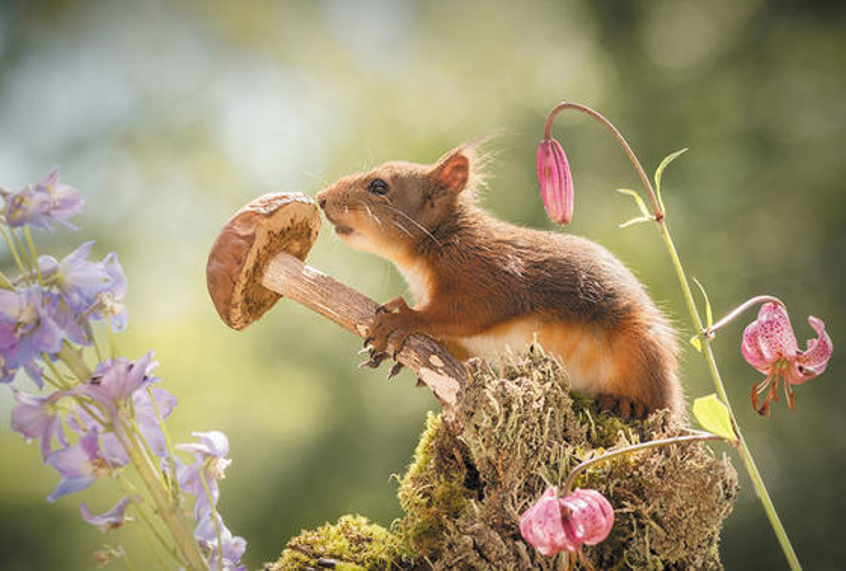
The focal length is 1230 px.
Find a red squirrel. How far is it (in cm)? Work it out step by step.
Pixel: (505, 284)
Edges: (330, 188), (680, 387)
Size in the image = sqrt((680 - 330)^2 + (387 - 188)^2) = 403 px
Real size: about 16.1 cm
Distance = focal length * real size / size in the image = 1230 * 16.1 / 403 = 49.1 cm
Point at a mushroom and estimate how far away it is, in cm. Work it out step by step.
Pixel: (281, 272)
Edges: (221, 230), (460, 387)
Size in the image = sqrt((460 - 221)^2 + (387 - 230)^2) = 286 px
Real size: about 10.9 cm
Distance = focal length * real size / size in the image = 1230 * 10.9 / 286 = 46.9 cm
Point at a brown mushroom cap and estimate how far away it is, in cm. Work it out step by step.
Pixel: (256, 251)
Edges: (218, 311), (298, 194)
Size in the image = sqrt((298 - 218)^2 + (311 - 194)^2) = 142 px
Real size: about 5.4 cm
Distance = focal length * real size / size in the image = 1230 * 5.4 / 142 = 46.8 cm
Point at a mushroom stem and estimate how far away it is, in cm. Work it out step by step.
Pixel: (360, 324)
Edges: (269, 260), (461, 387)
Size in the image = sqrt((461 - 269)^2 + (387 - 260)^2) = 230 px
Real size: about 8.8 cm
Distance = focal length * real size / size in the image = 1230 * 8.8 / 230 = 47.1 cm
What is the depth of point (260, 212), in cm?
46.1
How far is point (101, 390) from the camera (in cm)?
35.0
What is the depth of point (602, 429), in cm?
44.0
